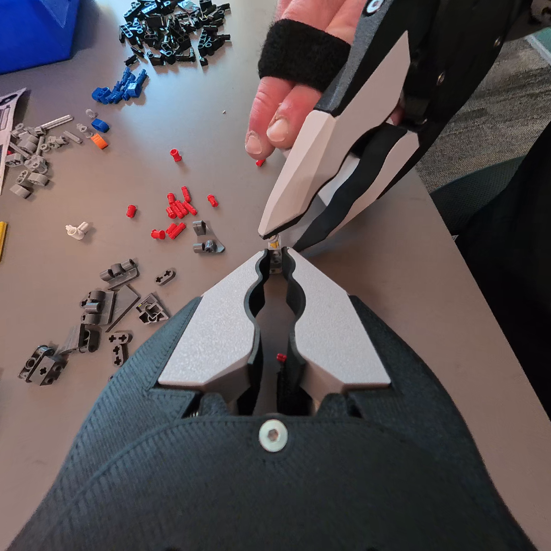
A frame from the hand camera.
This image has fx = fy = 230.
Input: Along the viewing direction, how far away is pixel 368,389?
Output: The image puts pixel 368,389 at a depth of 0.063 metres.
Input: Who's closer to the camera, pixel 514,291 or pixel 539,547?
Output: Out of pixel 514,291 and pixel 539,547, closest to the camera is pixel 539,547.
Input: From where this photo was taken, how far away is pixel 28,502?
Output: Seen from the camera, pixel 28,502 lies at a depth of 0.135 metres.
